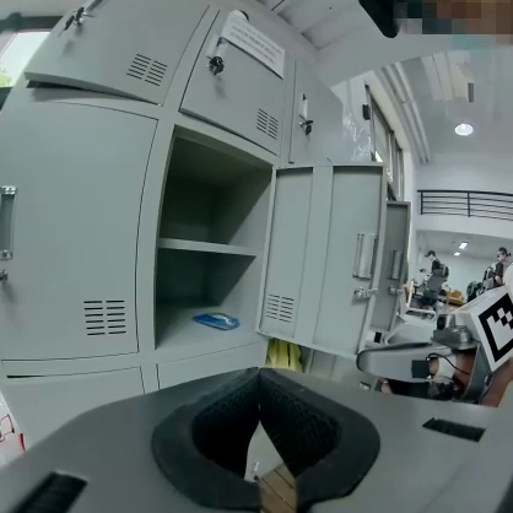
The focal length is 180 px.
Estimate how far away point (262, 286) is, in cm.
45.9
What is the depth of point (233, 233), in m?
0.601
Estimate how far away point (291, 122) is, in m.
0.419
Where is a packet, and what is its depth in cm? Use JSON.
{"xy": [216, 323], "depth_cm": 46.5}
